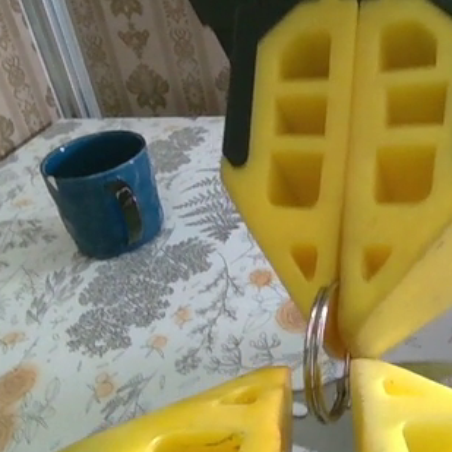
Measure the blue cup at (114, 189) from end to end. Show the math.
True span ≈ 8.2 cm
Endpoints: (59, 211), (153, 175)
Apparent span = √((153 − 59)² + (211 − 175)²) = 101 px
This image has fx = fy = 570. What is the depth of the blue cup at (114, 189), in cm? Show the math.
Depth = focal length × true span ÷ apparent span = 570 × 8.2 ÷ 101 = 46.3 cm
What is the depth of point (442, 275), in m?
0.10
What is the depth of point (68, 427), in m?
0.35
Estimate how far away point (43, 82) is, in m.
0.80
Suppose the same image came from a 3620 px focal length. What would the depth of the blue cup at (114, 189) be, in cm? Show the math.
Depth = focal length × true span ÷ apparent span = 3620 × 8.2 ÷ 101 = 293.9 cm
